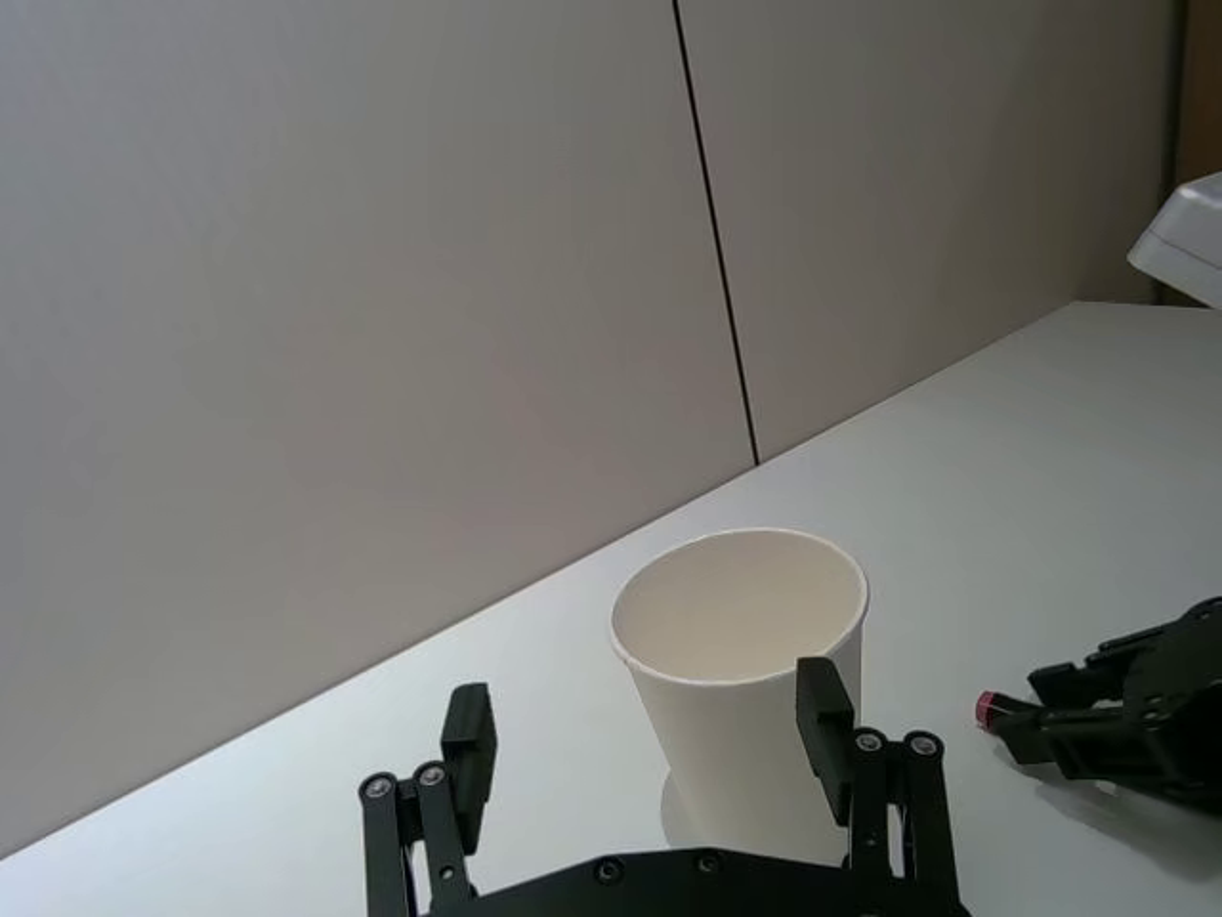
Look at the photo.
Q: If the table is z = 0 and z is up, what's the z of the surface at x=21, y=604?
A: 4.6 inches
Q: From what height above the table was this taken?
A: 10.8 inches
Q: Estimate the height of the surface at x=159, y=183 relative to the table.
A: 11.0 inches
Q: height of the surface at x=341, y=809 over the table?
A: 0.0 inches
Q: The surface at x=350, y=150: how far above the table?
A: 10.8 inches
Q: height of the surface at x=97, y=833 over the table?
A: 0.0 inches
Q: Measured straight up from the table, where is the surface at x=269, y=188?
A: 10.5 inches
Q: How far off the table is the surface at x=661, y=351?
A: 4.4 inches
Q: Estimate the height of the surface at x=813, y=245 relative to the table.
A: 5.7 inches
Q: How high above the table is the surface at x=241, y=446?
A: 5.9 inches
